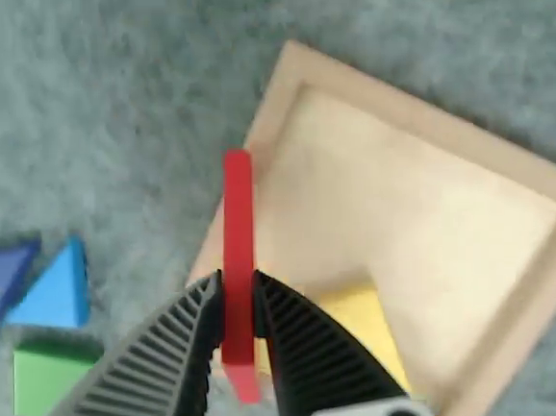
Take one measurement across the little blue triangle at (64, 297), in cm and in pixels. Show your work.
True span ≈ 2.4 cm
Opposite edges: (39, 277), (87, 317)
Apparent span = √((87 - 39)² + (317 - 277)²) = 62 px
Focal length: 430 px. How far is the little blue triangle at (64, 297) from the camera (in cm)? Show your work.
Distance = focal length × true span / apparent span = 430 × 2.4 / 62 = 16.6 cm
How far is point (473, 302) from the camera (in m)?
0.16
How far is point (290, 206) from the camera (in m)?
0.16
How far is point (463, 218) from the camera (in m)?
0.15
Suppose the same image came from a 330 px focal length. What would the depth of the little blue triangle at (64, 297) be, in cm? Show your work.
Distance = focal length × true span / apparent span = 330 × 2.4 / 62 = 12.8 cm
